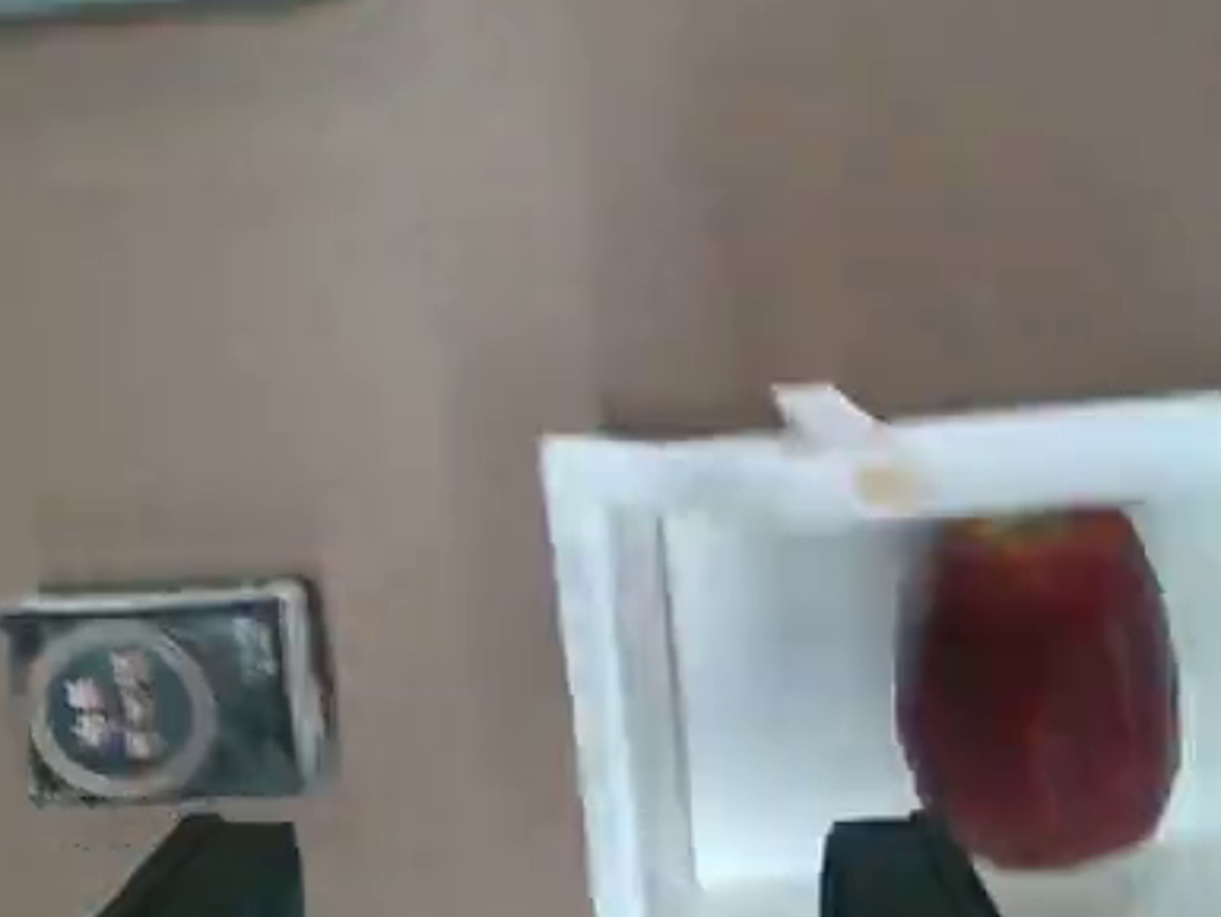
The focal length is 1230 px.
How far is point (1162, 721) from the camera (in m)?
0.28
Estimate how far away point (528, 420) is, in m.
0.33
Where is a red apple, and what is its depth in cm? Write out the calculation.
Position in the image: (1035, 680)
Edges: (898, 706), (1173, 679)
Apparent size = √((1173 - 898)² + (706 - 679)²) = 276 px
True size ≈ 6.2 cm
Distance = focal length × true size / apparent size = 1230 × 6.2 / 276 = 27.6 cm
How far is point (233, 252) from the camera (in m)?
0.32
